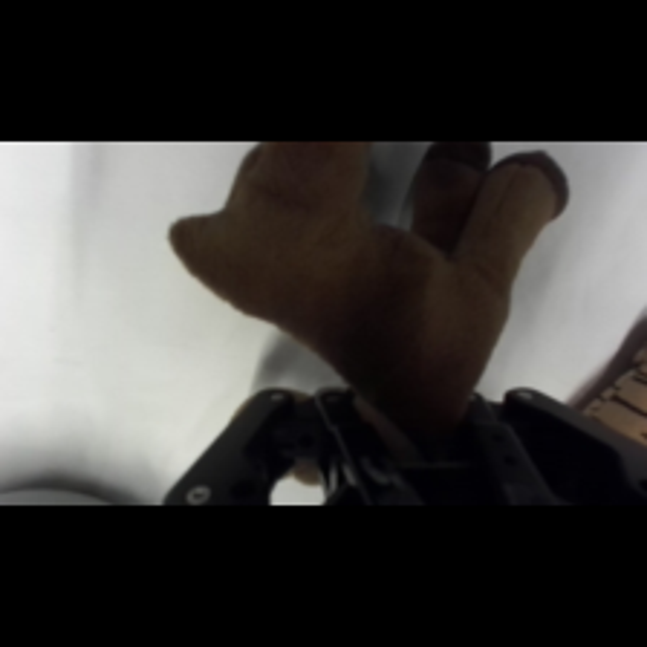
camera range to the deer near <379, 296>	12 centimeters
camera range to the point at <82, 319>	19 centimeters
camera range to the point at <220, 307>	19 centimeters
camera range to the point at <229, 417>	20 centimeters
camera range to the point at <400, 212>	18 centimeters
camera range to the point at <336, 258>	11 centimeters
